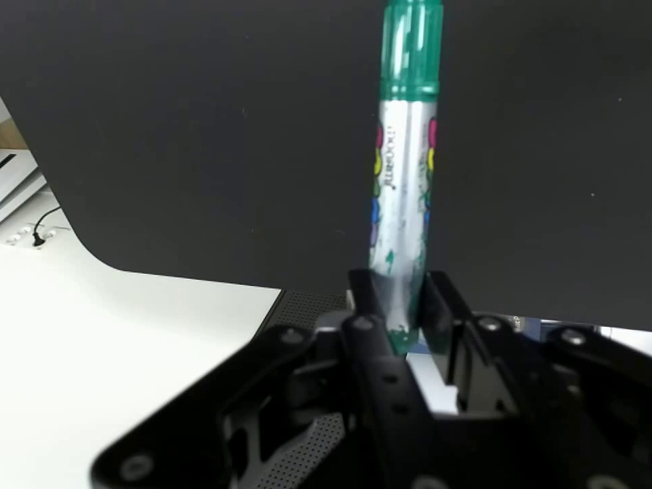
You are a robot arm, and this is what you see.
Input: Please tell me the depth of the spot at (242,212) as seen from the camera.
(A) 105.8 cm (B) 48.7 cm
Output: B
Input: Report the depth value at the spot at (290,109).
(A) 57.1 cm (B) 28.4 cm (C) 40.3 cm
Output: C
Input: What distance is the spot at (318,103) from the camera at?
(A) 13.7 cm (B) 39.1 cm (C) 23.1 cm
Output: B
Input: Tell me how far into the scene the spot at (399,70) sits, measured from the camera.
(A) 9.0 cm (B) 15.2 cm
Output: B
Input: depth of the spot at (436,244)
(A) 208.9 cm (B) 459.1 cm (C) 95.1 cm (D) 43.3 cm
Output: D
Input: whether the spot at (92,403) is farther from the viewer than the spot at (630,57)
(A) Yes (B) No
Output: A
